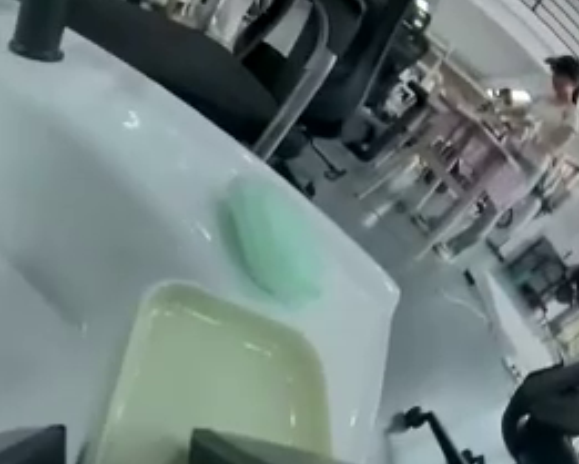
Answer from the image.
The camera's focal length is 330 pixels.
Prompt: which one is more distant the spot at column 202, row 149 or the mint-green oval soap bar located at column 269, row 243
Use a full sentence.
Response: When the spot at column 202, row 149 and the mint-green oval soap bar located at column 269, row 243 are compared by camera distance, the farther is the spot at column 202, row 149.

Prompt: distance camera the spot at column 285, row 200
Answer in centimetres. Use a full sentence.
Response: Along the camera's viewing axis, the spot at column 285, row 200 is 23.2 centimetres out.

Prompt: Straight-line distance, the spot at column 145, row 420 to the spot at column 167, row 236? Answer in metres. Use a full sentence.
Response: A string stretched from the spot at column 145, row 420 to the spot at column 167, row 236 would measure 0.100 metres.

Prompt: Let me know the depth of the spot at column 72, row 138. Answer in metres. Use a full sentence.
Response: The spot at column 72, row 138 lies at roughly 0.172 metres from the camera.

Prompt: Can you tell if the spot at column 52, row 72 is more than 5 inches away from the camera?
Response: yep

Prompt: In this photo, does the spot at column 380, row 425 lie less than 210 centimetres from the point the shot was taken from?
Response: yep

